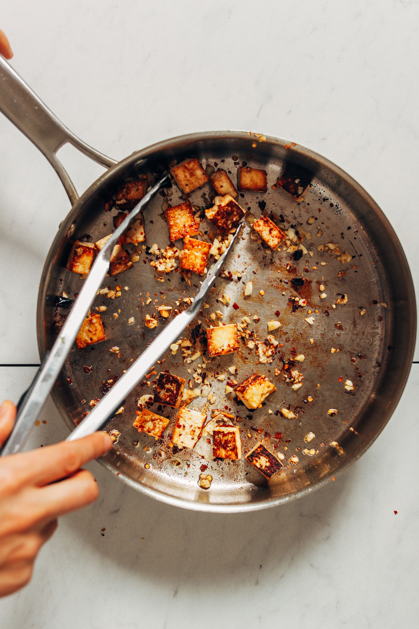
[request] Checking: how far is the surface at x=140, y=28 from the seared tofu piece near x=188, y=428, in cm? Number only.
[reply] 32.2
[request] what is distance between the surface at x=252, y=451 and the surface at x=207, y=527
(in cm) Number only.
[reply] 7.9
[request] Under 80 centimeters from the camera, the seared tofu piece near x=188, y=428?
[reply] Yes
